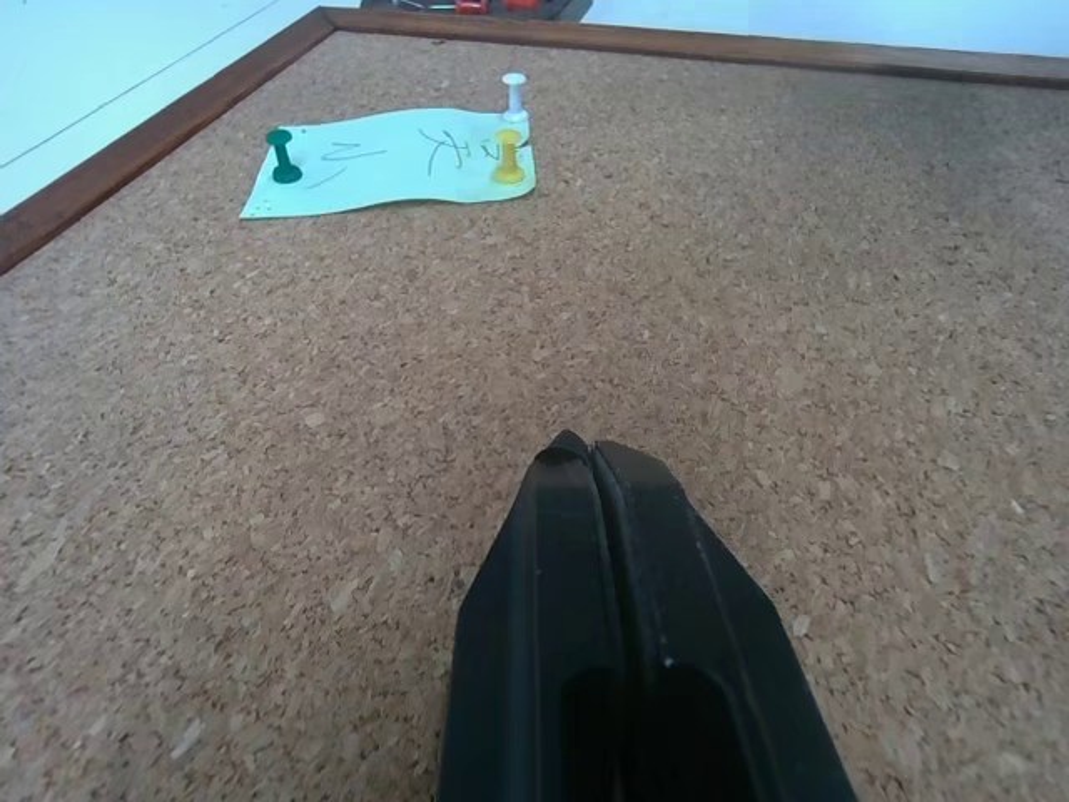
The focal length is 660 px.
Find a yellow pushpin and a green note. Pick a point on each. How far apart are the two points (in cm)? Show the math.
Yellow pushpin: at (506, 174), depth: about 17.3 cm
Green note: at (418, 154), depth: about 18.1 cm
Offset in the image plane: about 2.6 cm
Depth offset = 18.1 - 17.3 = 0.8 cm
Distance = sqrt(offset in the image plane^2 + depth offset^2) = sqrt(2.6^2 + 0.8^2) = 2.7 cm
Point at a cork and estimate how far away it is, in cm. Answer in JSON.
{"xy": [780, 283], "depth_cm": 14.1}
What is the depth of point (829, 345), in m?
0.128
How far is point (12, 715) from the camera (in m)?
0.089
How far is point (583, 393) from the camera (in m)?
0.122
